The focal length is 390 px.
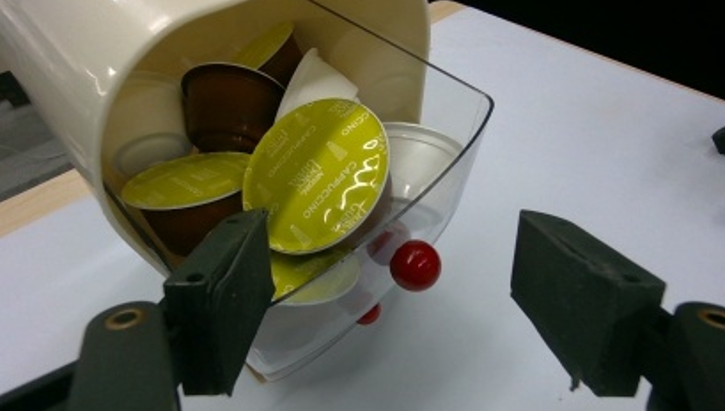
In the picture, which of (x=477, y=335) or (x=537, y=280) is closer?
(x=537, y=280)

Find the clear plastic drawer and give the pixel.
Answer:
(447, 128)

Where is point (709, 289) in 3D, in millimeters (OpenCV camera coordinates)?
(236, 57, 259)

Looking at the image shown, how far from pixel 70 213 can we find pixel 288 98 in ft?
0.909

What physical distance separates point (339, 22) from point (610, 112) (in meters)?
0.334

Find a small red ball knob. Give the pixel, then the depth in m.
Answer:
(415, 264), 0.135 m

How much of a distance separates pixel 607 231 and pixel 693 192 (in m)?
0.092

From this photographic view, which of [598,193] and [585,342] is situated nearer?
[585,342]

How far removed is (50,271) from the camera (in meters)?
0.292

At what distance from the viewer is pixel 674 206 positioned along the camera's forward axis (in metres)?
0.305

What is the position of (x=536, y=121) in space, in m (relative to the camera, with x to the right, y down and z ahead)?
(0.171, -0.083, 0.378)

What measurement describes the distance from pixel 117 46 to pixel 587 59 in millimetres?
495

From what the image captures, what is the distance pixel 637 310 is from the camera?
0.065 m

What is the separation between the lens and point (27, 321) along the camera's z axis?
26.7cm

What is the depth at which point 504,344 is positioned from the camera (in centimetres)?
24.2

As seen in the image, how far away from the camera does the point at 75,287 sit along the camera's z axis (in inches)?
11.10

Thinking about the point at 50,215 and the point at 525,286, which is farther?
the point at 50,215

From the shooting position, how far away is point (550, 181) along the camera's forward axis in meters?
0.327

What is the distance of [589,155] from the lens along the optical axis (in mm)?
346
